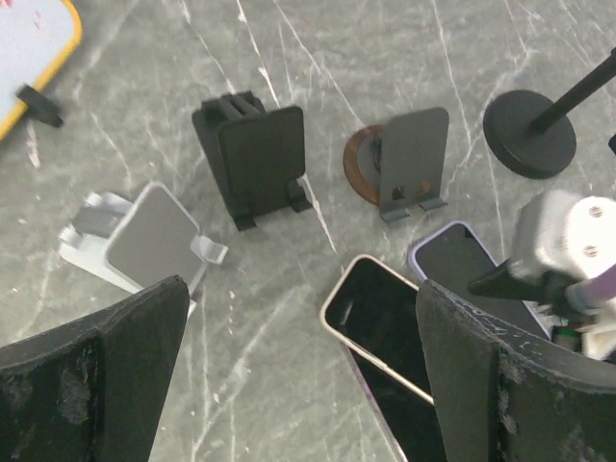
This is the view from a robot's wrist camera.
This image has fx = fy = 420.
To come in line with the gripper, the phone near (449, 259) has to travel across the image to the left.
As the camera sees it, getting the phone near (449, 259) to the brown disc near (365, 190) takes a move of 0.080 meters to the left, 0.067 meters up and 0.010 meters forward.
